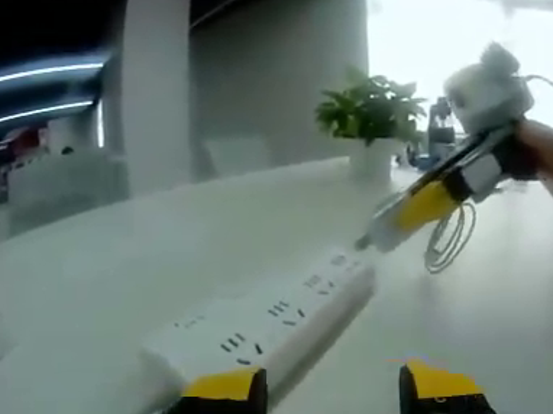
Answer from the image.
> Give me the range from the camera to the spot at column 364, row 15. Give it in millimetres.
2098 mm from the camera.
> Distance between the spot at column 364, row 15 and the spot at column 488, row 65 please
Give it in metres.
Roughly 2.455 m.
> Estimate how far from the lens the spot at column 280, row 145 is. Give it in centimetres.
The spot at column 280, row 145 sits about 292.4 cm away.
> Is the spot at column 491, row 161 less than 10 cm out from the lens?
No.
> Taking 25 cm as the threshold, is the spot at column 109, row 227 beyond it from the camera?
Yes.
